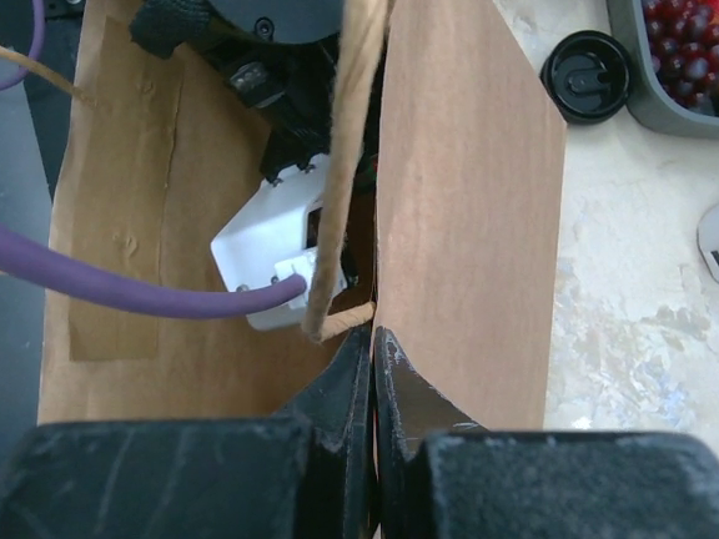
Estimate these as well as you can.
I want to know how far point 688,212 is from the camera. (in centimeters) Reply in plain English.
Relative to the camera, point 688,212 sits at a depth of 49.7 centimeters.
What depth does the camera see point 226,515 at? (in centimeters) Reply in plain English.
Point 226,515 appears at a camera distance of 3.0 centimeters.
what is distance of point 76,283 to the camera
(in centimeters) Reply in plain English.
Seen from the camera, point 76,283 lies at a depth of 9.3 centimeters.
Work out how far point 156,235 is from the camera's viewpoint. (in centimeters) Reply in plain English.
In this image, the depth of point 156,235 is roughly 22.0 centimeters.
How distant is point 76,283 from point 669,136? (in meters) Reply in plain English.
The real-world distance between point 669,136 and point 76,283 is approximately 0.584 meters.
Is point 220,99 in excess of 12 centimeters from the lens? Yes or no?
Yes.
